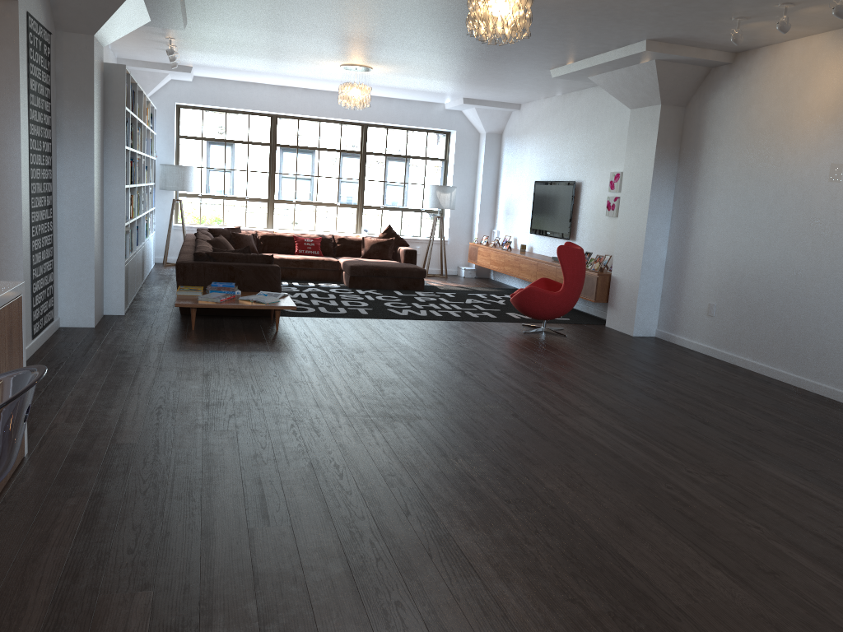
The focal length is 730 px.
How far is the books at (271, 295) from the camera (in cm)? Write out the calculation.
Edge pixels: (257, 294), (287, 296)
Real size ~ 30.8 cm
Apparent size = sqrt((287 - 257)**2 + (296 - 294)**2) = 30 px
Distance = focal length * real size / apparent size = 730 * 30.8 / 30 = 749.5 cm
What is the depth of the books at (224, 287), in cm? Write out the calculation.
Edge pixels: (206, 289), (238, 289)
Real size ~ 32.9 cm
Apparent size = 238 - 206 = 32 px
Distance = focal length * real size / apparent size = 730 * 32.9 / 32 = 750.5 cm
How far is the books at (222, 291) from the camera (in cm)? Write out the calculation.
Edge pixels: (208, 289), (241, 292)
Real size ~ 34.0 cm
Apparent size = sqrt((241 - 208)**2 + (292 - 289)**2) = 33 px
Distance = focal length * real size / apparent size = 730 * 34.0 / 33 = 752.1 cm
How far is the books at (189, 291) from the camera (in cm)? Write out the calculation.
Edge pixels: (176, 290), (203, 291)
Real size ~ 26.1 cm
Apparent size = sqrt((203 - 176)**2 + (291 - 290)**2) = 27 px
Distance = focal length * real size / apparent size = 730 * 26.1 / 27 = 705.7 cm
